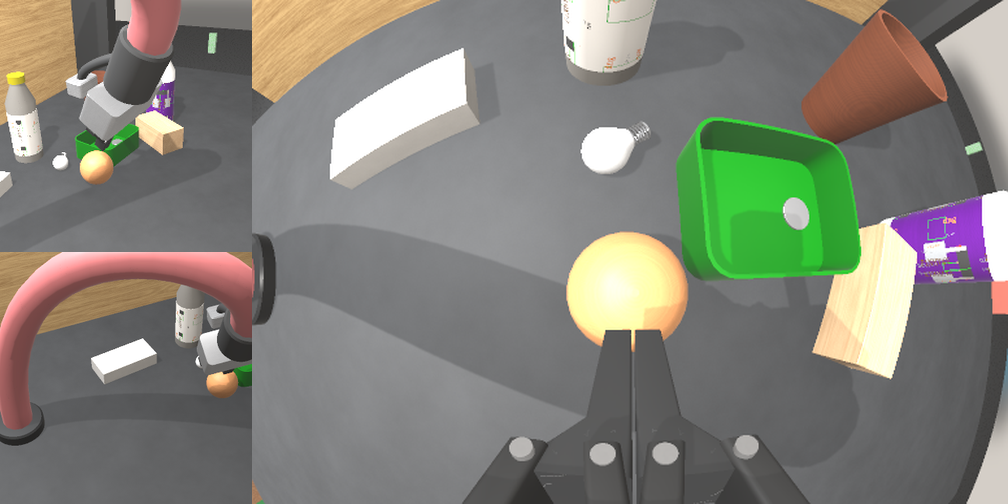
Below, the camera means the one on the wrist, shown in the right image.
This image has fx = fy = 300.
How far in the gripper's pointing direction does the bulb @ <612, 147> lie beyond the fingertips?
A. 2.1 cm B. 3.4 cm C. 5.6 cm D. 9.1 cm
D.
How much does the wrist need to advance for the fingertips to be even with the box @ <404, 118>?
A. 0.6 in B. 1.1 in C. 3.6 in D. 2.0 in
C.
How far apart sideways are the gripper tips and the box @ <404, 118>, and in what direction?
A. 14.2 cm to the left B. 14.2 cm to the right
A.
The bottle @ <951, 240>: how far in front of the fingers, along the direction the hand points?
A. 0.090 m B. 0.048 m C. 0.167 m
B.
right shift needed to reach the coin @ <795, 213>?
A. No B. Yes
B.
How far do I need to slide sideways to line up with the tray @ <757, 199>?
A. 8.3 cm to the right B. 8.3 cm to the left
A.
